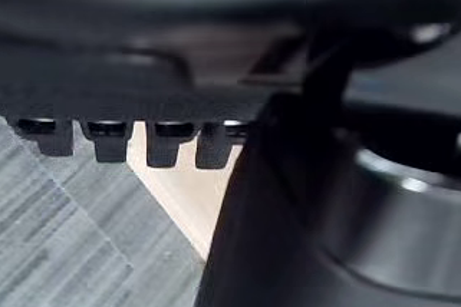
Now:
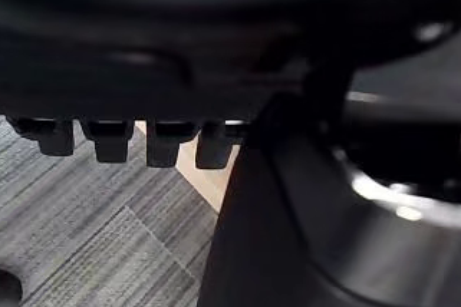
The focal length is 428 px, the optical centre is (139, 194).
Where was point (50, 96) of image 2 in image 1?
on the gripper
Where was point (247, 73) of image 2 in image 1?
on the gripper
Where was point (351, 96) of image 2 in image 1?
on the gripper
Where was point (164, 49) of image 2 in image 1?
on the gripper
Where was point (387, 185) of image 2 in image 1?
moved
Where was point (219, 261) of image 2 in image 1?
on the gripper
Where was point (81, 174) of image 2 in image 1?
out of view
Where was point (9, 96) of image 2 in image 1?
on the gripper
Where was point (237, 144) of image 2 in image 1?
on the gripper
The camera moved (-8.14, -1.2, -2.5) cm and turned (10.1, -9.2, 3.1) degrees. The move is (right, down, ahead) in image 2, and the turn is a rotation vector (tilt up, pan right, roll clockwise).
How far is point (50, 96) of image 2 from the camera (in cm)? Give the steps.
In image 1: it moves with the camera, so can't triangulate
Depth ≈ 7.0 cm
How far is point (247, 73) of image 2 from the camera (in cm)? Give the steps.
In image 1: it moves with the camera, so can't triangulate
Depth ≈ 5.5 cm
